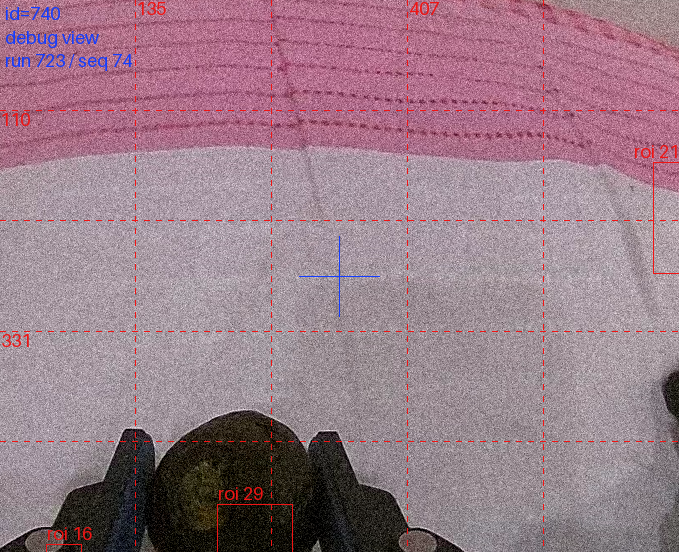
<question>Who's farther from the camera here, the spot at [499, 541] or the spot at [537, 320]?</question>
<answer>Farther: the spot at [537, 320]</answer>
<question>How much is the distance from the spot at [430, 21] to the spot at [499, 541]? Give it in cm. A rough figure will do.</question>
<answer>Estimated: 22 centimeters.</answer>
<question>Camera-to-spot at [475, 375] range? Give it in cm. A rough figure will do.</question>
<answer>Somewhere near 14 centimeters.</answer>
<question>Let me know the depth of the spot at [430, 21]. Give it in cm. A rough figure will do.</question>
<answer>Roughly 23 centimeters from the viewpoint.</answer>
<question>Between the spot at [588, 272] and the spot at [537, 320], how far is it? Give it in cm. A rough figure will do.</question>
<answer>About 3 centimeters.</answer>
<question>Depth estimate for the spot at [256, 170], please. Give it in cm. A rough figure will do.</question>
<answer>17 centimeters.</answer>
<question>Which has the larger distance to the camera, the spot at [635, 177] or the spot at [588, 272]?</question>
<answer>It's the spot at [635, 177].</answer>
